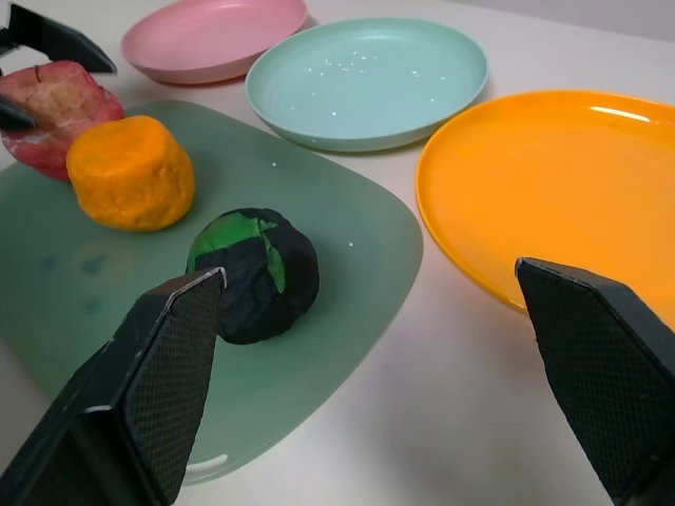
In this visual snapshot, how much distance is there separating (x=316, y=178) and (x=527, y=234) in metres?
0.14

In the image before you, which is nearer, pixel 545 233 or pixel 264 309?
pixel 264 309

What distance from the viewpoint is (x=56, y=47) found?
30.0 cm

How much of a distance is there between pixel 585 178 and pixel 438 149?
0.09 m

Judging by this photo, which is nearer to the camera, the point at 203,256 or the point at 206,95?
the point at 203,256

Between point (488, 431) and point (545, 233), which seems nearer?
point (488, 431)

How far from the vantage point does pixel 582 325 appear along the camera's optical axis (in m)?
0.07

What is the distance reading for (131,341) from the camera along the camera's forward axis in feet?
0.21

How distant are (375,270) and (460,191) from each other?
0.253 ft

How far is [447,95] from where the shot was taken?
322 millimetres

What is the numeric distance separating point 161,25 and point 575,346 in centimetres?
55.3

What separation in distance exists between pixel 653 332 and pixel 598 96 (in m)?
0.28

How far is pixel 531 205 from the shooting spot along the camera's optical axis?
24.3 cm

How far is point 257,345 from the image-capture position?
204 millimetres

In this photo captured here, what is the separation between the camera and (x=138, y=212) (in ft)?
0.77

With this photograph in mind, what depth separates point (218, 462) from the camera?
17.0 cm

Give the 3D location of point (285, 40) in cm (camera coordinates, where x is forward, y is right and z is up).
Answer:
(38.7, -4.3, 19.8)

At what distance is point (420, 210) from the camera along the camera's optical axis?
0.781 feet

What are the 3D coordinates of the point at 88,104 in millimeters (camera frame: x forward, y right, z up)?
(274, -162, 98)

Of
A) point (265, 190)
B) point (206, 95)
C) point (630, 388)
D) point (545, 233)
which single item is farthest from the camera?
point (206, 95)

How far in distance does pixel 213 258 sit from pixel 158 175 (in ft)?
0.31

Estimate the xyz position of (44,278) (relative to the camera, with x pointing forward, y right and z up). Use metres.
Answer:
(0.248, -0.172, -0.016)

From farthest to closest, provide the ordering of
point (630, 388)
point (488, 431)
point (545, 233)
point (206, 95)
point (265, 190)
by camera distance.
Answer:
point (206, 95), point (265, 190), point (545, 233), point (488, 431), point (630, 388)
